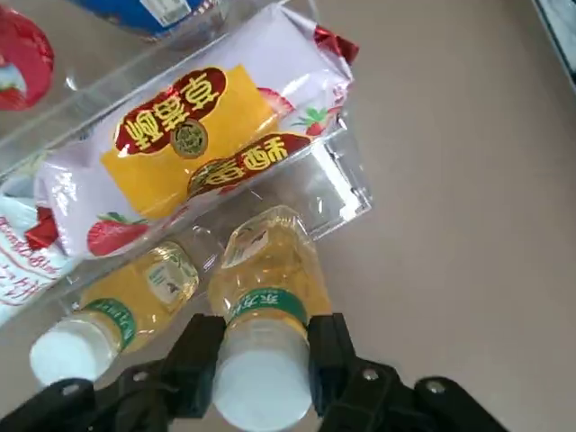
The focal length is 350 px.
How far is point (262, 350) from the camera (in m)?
0.114
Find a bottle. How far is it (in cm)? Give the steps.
Position in the image: (130, 305)
Opposite edges: (90, 286), (135, 349)
Span in pixels = sqrt((135 - 90)**2 + (349 - 286)**2) = 77 px
Actual span ~ 5.6 cm
Depth = focal length * actual span / span in pixels = 350 * 5.6 / 77 = 25.5 cm
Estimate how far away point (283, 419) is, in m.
0.118
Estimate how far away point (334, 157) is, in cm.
33.7
